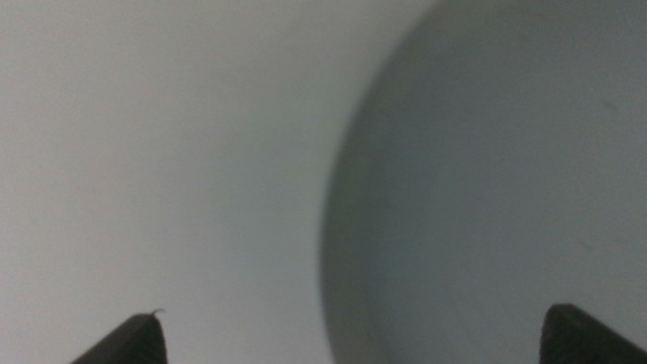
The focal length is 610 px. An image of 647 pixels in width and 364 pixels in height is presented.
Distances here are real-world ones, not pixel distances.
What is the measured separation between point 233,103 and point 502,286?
0.099 m

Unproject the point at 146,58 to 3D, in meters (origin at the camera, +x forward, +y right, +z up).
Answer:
(0.174, -0.049, 0.034)

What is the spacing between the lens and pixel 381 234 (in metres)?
0.186

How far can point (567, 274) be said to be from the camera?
18.9 centimetres

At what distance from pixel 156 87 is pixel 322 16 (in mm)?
51

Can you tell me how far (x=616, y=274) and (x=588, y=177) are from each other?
0.108ft

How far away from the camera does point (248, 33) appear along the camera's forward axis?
176mm

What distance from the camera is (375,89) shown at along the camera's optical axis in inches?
7.13

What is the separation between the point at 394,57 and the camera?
0.179 metres

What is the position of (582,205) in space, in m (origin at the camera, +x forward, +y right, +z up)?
(0.185, 0.079, -0.007)

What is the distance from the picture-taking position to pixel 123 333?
10.6cm

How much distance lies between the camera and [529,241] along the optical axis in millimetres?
186

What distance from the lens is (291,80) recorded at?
0.179 m

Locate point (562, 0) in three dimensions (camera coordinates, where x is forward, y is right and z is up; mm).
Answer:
(176, 68, 52)

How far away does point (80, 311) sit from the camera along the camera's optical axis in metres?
0.183

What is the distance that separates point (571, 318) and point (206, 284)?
0.366ft

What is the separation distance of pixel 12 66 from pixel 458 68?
0.123 metres

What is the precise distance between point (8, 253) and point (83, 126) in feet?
0.141
